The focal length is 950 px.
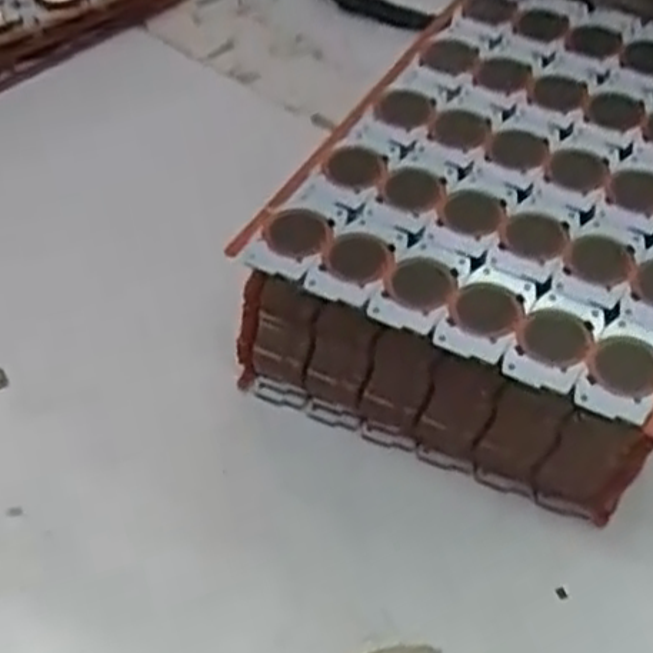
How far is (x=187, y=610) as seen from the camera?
9.87 inches

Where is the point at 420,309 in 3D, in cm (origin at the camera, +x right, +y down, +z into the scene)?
(2.3, -0.4, 23.2)

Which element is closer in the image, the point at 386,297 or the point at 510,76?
the point at 386,297

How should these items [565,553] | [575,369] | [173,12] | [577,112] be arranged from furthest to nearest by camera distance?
[173,12], [577,112], [565,553], [575,369]

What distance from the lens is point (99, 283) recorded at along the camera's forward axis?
17.21 inches

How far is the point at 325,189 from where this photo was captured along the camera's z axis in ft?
0.865

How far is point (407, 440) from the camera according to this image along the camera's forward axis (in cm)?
27.4

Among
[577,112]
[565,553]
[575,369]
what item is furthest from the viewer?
[577,112]

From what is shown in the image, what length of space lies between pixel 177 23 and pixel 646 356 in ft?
0.905

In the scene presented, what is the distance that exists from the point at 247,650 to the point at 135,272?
0.233m

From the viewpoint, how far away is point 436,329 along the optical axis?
22.6 centimetres

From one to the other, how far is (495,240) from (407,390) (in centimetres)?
4.7

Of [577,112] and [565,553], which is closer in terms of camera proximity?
[565,553]

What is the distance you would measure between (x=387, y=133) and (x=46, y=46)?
0.186 m

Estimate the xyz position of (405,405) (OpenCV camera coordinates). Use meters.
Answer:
(0.022, 0.022, 0.264)

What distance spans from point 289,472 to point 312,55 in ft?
0.639

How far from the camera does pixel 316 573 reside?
25.7cm

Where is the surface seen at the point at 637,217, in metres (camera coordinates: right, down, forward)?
(0.083, -0.029, 0.251)

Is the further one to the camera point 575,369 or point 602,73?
point 602,73

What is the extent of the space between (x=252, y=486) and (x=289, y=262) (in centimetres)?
7.4

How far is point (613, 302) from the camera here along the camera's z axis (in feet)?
0.760

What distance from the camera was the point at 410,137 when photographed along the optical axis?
274 millimetres

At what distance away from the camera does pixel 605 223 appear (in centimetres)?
25.0
